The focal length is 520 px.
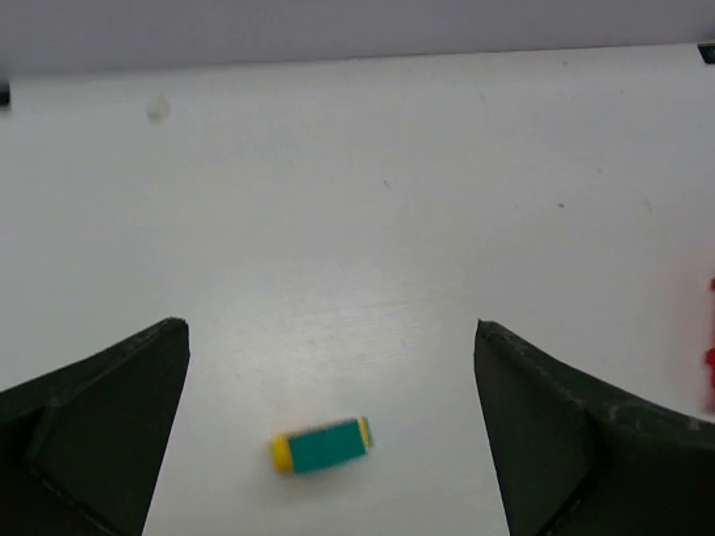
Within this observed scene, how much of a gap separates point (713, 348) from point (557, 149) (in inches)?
11.05

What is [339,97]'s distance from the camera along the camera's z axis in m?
0.588

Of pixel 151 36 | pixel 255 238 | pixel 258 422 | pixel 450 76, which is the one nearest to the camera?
pixel 258 422

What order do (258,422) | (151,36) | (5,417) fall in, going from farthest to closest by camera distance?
(151,36) > (258,422) > (5,417)

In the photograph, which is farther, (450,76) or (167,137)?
(450,76)

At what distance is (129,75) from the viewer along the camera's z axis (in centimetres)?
54.7

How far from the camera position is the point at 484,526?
487mm

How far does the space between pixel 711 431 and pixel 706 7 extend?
799 millimetres

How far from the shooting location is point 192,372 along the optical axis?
47.6 centimetres

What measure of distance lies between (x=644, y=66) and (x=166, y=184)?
0.632 m

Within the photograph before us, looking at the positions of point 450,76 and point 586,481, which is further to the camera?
point 450,76

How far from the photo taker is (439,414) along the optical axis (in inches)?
20.05

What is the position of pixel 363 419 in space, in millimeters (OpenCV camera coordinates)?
(6, 146, 494)

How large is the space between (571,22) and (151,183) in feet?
1.780

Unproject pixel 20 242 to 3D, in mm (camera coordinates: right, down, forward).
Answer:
(-319, -24, 478)

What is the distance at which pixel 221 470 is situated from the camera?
0.457 m

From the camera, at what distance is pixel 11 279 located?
0.468 metres

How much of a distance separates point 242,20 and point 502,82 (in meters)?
0.318

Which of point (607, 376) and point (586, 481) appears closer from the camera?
point (586, 481)

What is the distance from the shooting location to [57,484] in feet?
0.274

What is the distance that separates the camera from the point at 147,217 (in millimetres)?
509

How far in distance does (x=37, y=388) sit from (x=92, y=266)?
44.0 cm

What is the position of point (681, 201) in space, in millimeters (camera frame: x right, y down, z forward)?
(401, -82, 641)
